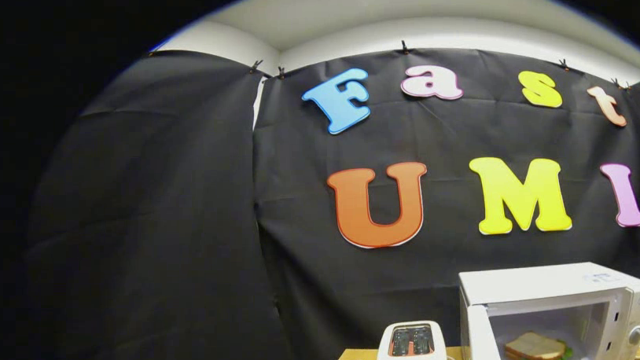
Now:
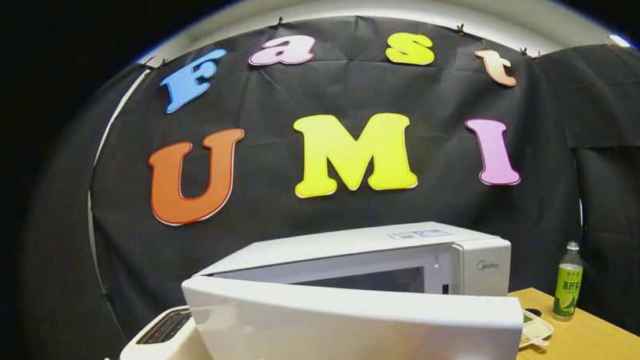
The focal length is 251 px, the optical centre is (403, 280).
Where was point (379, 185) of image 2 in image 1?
[544, 226]
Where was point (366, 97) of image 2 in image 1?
[524, 142]
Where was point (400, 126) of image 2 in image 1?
[554, 172]
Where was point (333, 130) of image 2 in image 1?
[504, 173]
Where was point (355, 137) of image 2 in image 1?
[522, 181]
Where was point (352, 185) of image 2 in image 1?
[524, 226]
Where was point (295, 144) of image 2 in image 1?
[473, 183]
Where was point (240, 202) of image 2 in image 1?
[425, 231]
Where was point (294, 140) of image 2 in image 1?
[472, 180]
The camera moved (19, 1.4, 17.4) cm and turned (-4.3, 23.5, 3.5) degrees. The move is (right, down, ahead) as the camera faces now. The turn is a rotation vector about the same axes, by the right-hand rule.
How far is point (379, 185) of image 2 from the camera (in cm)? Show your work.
In image 1: (544, 226)
Lens distortion: too large to triangulate
Depth by eye ≈ 62.0 cm
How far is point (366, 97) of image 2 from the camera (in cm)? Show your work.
In image 1: (524, 142)
Lens distortion: too large to triangulate
Depth by eye ≈ 54.0 cm
